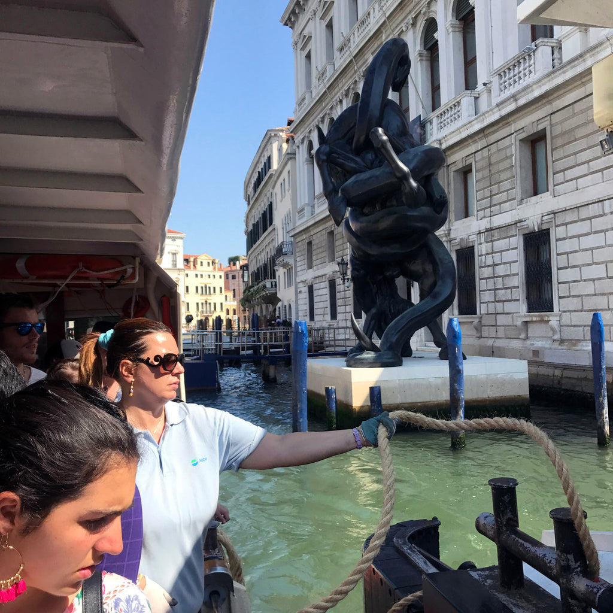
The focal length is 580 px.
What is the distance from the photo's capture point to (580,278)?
38.5ft

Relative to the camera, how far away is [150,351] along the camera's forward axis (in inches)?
79.0

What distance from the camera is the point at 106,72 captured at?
2094mm

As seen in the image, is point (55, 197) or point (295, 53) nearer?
point (55, 197)

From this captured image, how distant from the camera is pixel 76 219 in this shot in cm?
418

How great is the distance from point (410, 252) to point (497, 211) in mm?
5891

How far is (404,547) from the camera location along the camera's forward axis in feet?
7.23

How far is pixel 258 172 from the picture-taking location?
49.6 metres

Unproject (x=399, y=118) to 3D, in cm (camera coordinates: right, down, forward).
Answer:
(149, -300, 924)

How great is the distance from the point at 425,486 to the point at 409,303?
412cm

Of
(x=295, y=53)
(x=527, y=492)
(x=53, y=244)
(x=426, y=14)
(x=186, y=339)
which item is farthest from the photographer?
(x=186, y=339)

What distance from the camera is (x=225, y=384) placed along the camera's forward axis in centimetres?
1712

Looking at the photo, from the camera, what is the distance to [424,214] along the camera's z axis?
8820 mm

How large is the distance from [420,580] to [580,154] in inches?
459

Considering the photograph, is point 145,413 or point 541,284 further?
point 541,284

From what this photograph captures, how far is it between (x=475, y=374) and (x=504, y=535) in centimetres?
724

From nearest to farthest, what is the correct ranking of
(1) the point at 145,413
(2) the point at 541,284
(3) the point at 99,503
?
(3) the point at 99,503 < (1) the point at 145,413 < (2) the point at 541,284

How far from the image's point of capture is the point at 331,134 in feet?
31.3

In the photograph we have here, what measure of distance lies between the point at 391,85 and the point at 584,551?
9.18 metres

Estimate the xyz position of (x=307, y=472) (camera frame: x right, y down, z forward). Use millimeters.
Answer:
(11, 2043, 7105)

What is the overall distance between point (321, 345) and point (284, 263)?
14.6m

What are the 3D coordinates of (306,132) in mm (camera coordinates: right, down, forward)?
(-14, -8419, 27969)

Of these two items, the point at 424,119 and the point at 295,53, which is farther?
the point at 295,53
